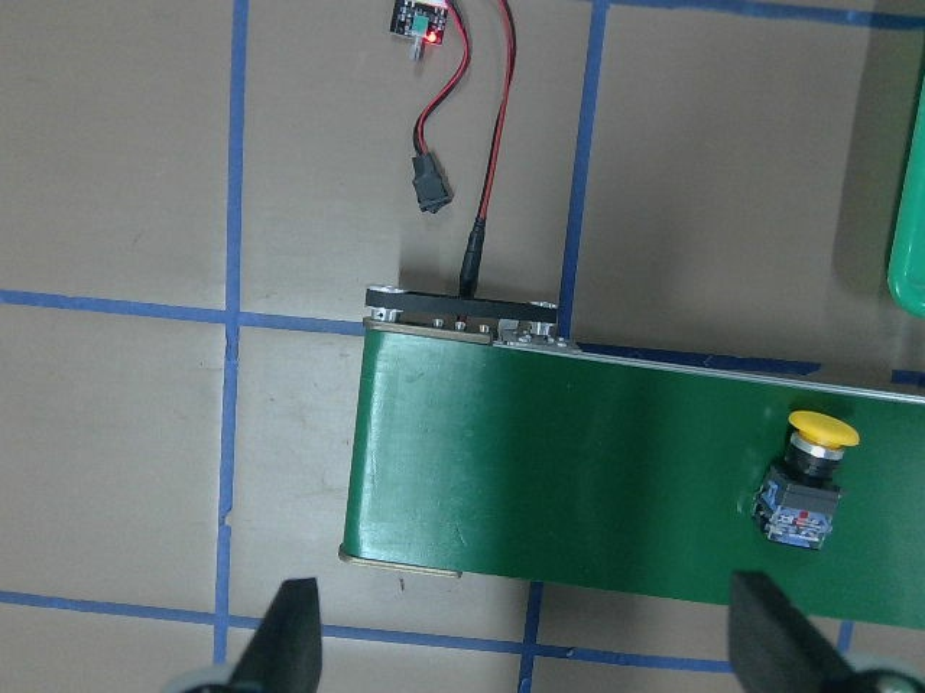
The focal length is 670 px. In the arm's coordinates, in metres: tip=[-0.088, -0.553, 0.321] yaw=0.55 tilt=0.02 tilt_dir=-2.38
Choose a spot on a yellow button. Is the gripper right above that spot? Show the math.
Yellow button: pixel (820, 429)
Spot straight below the gripper: (496, 394)
Gap right in the image ≈ 0.190 m
Gap up in the image ≈ -0.021 m
Image right, in the arm's axes = (cos(yaw), sin(yaw)) = (cos(0.55), sin(0.55)) = (0.853, 0.523)
Image up, in the arm's axes = (-sin(yaw), cos(yaw)) = (-0.523, 0.853)
Move = gap right · image right + gap up · image up = 0.190 · (0.853, 0.523) + (-0.021) · (-0.523, 0.853) = (0.173, 0.081) m
Target = tip + move = (-0.088, -0.553) + (0.173, 0.081) = (0.085, -0.472) m
Length of the move = √(0.173² + 0.081²) = 0.191 m
Lined up (within 0.02 m)? 0.191 ≥ 0.02, so no
